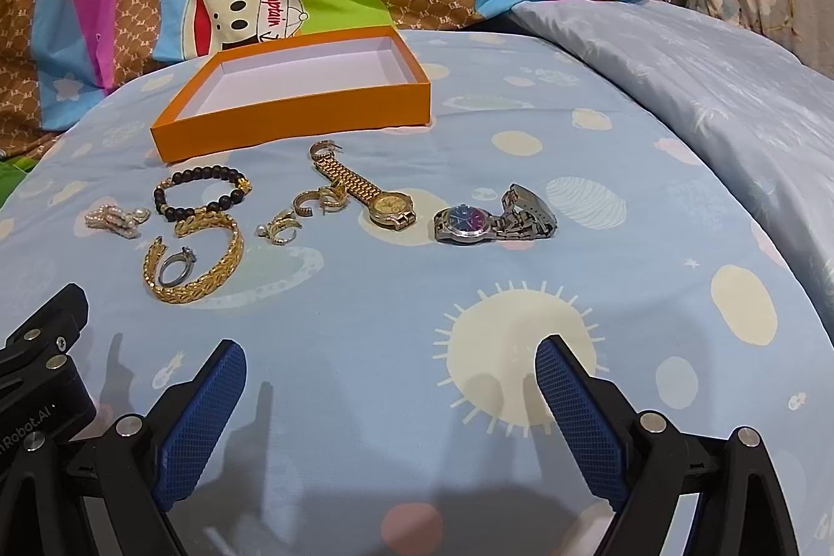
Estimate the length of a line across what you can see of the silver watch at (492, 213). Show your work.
Physical span ≈ 5.8 cm
Opposite edges: (434, 217), (550, 210)
Apparent span = sqrt((550 - 434)^2 + (217 - 210)^2) = 116 px
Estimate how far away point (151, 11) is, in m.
0.509
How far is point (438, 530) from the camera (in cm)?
9.6
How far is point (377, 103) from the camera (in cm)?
25.3
